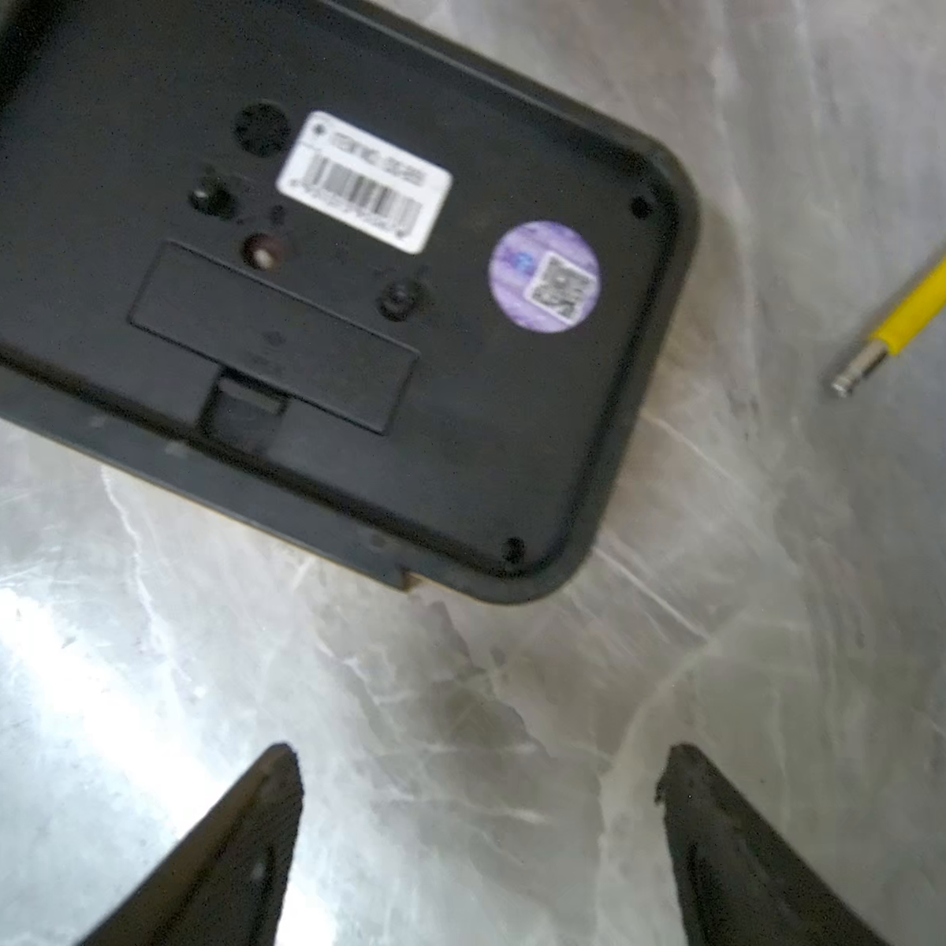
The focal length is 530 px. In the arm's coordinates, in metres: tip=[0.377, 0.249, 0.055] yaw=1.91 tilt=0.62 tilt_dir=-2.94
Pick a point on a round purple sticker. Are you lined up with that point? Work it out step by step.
Round purple sticker: pixel (542, 270)
Spot straight below the gripper: (465, 707)
Offset right in the image ≈ 0.012 m
Offset up in the image ≈ 0.092 m
Image right, in the arm's axes = (cos(yaw), sin(yaw)) = (cos(1.91), sin(1.91)) = (-0.333, 0.943)
Image up, in the arm's axes = (-sin(yaw), cos(yaw)) = (-0.943, -0.333)
Move = offset right × image right + offset up × image up = 0.012 × (-0.333, 0.943) + 0.092 × (-0.943, -0.333) = (-0.091, -0.019) m
New position = tip + move = (0.377, 0.249) + (-0.091, -0.019) = (0.286, 0.230) m
Length of the move = √((-0.091)² + (-0.019)²) = 0.093 m
Lined up (within 0.02 m)? 0.093 ≥ 0.02, so no
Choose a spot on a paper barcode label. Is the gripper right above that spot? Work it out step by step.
Paper barcode label: pixel (348, 175)
Spot straight below the gripper: (465, 707)
Offset right in the image ≈ -0.029 m
Offset up in the image ≈ 0.110 m
Image right, in the arm's axes = (cos(yaw), sin(yaw)) = (cos(1.91), sin(1.91)) = (-0.333, 0.943)
Image up, in the arm's axes = (-sin(yaw), cos(yaw)) = (-0.943, -0.333)
Move = offset right × image right + offset up × image up = -0.029 × (-0.333, 0.943) + 0.110 × (-0.943, -0.333) = (-0.094, -0.064) m
New position = tip + move = (0.377, 0.249) + (-0.094, -0.064) = (0.283, 0.185) m
Length of the move = √((-0.094)² + (-0.064)²) = 0.114 m
Lined up (within 0.02 m)? 0.114 ≥ 0.02, so no
